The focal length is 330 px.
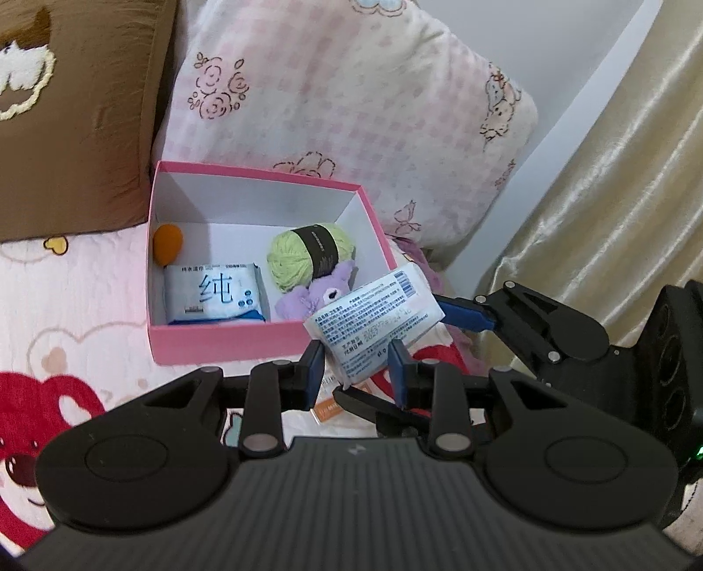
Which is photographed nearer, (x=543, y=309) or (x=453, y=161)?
(x=543, y=309)

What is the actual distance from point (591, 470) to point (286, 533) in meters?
0.057

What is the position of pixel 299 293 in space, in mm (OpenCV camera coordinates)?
(-68, 26, 402)

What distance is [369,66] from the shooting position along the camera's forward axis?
1.123ft

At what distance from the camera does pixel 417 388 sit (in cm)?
10.2

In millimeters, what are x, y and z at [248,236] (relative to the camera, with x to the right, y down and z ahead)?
(-152, -50, 451)

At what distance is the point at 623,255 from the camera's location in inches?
21.94

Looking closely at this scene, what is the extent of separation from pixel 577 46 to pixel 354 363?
0.920 m

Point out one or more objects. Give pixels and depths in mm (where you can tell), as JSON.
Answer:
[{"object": "white tissue pack", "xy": [373, 327], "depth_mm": 166}, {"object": "pink box", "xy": [229, 343], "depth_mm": 293}, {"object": "bed quilt", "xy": [66, 299]}]

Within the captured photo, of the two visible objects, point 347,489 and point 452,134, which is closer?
point 347,489

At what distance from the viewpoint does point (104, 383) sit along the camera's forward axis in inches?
10.10

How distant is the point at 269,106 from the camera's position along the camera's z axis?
0.333 m

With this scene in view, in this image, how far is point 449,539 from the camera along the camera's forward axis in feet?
0.120

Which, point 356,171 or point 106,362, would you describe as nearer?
point 106,362

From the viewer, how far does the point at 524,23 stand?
0.480 m

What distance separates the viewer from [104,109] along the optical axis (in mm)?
231

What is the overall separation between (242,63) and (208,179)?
0.478 feet

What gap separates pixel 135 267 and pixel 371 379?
1.112 feet
